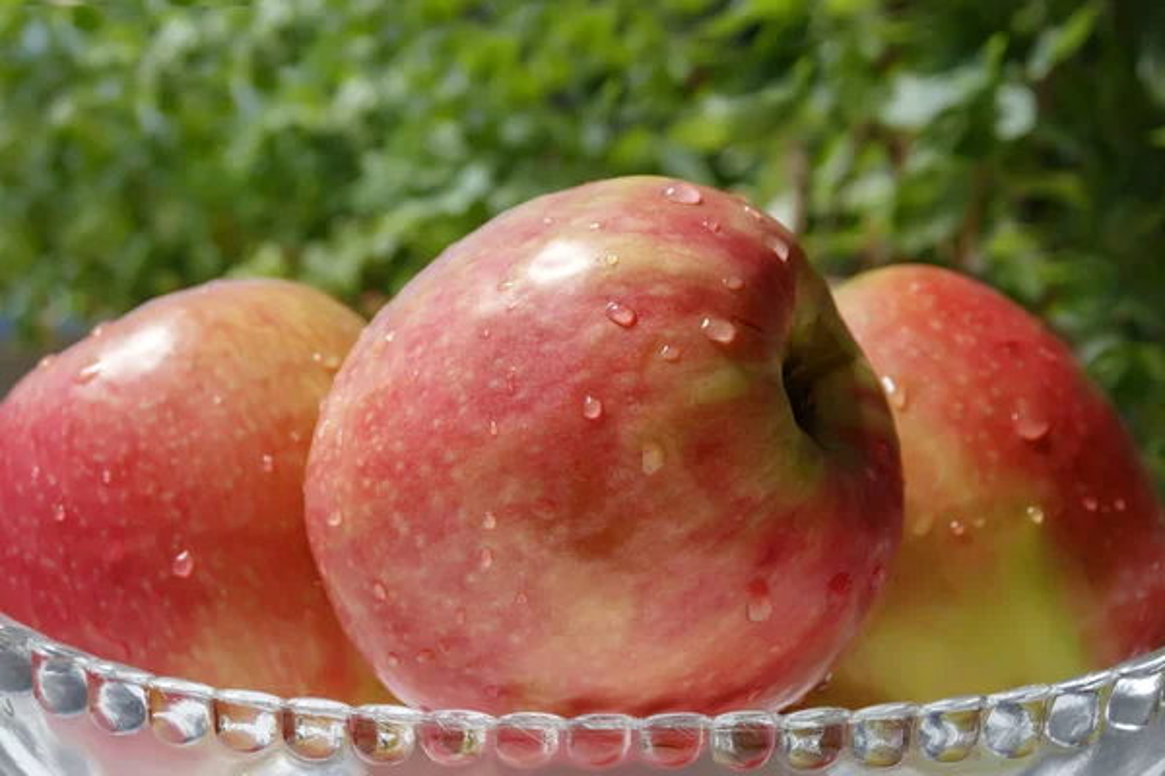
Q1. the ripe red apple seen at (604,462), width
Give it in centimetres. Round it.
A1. About 8 centimetres.

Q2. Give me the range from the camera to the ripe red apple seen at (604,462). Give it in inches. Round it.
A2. About 10 inches.

